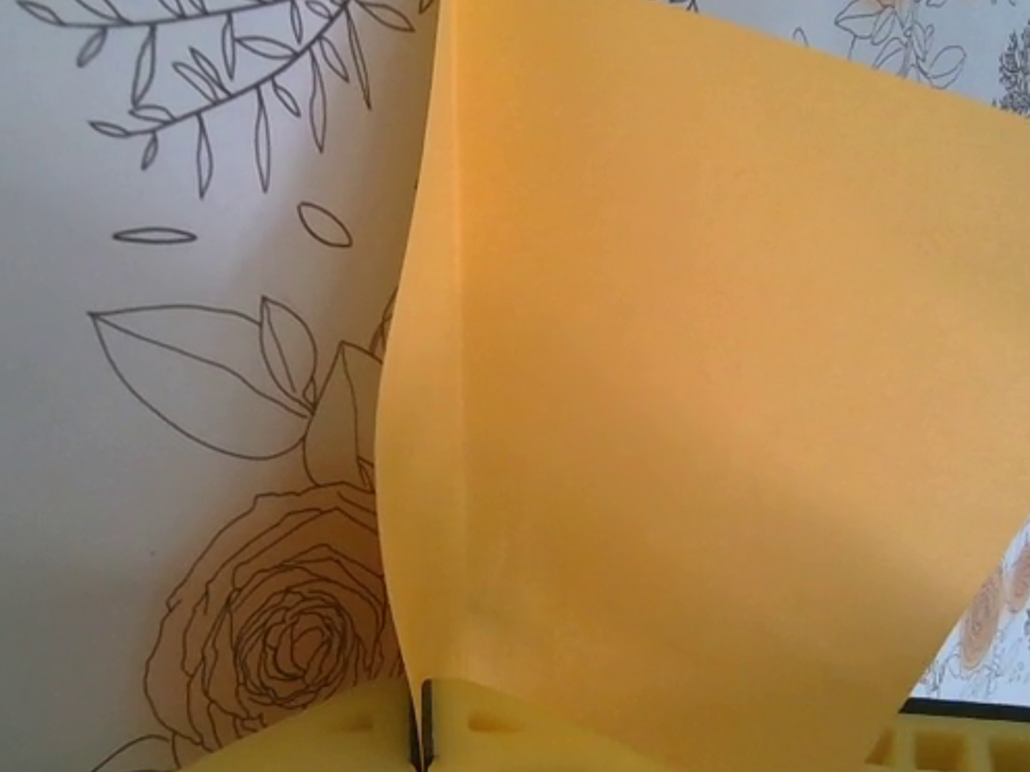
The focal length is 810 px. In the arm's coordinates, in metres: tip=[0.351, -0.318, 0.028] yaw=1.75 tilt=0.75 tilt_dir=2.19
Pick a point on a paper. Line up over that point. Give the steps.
Paper: at (723, 380)
Where the gripper would land: (369, 687)
Error right in the picture ~ 0.037 m
Error up in the picture ~ 0.037 m
Picture right, in the arm's axes = (cos(yaw), sin(yaw)) = (cos(1.75), sin(1.75)) = (-0.178, 0.984)
Picture up, in the arm's axes = (-sin(yaw), cos(yaw)) = (-0.984, -0.178)
Move = error right * picture right + error up * picture up = 0.037 * (-0.178, 0.984) + 0.037 * (-0.984, -0.178) = (-0.043, 0.030) m
New position = tip + move = (0.351, -0.318) + (-0.043, 0.030) = (0.308, -0.288) m
Distance to move = sqrt((-0.043)**2 + 0.030**2) = 0.052 m
Lined up already (within 0.02 m)? 0.052 >= 0.02, so no
